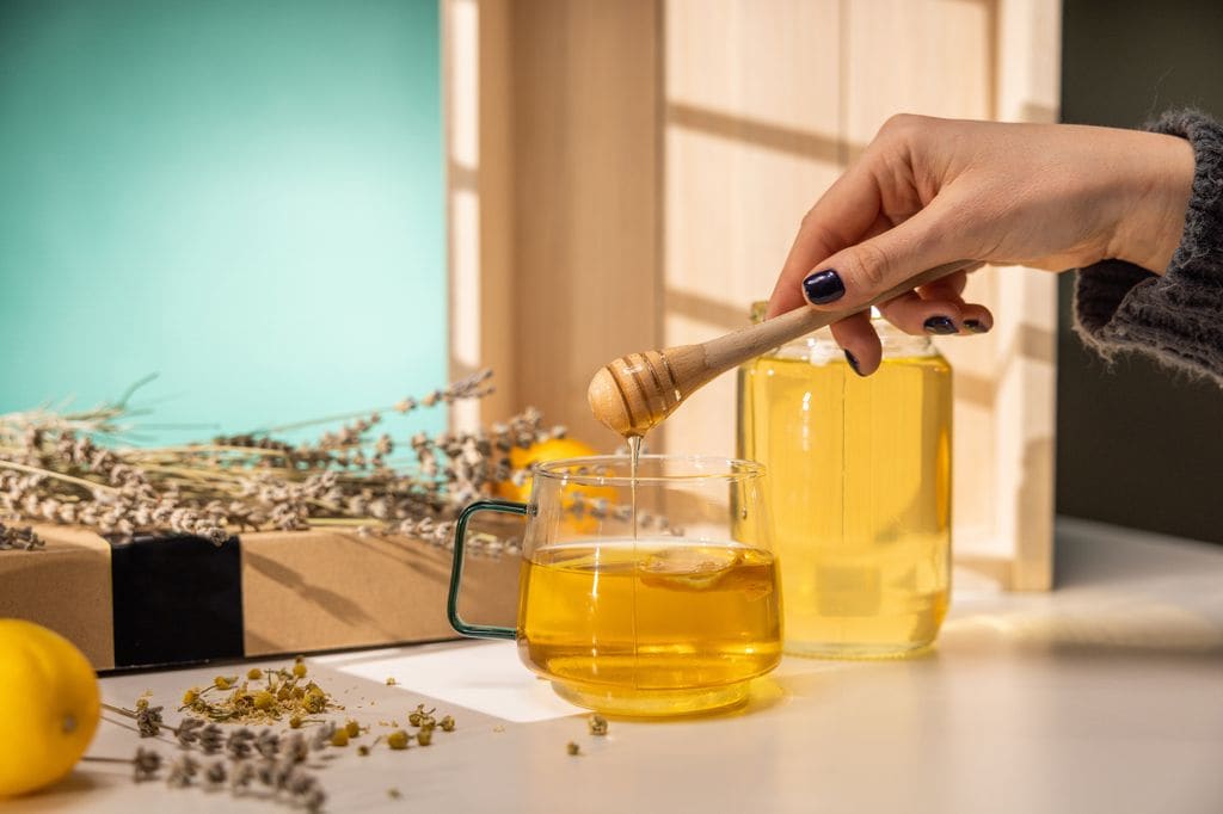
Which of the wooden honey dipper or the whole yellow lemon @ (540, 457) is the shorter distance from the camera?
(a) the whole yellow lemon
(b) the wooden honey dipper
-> b
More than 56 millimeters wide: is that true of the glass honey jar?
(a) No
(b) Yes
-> b
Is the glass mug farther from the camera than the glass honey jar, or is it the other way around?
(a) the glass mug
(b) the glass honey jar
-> b
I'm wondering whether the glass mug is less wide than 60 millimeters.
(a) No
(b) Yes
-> a
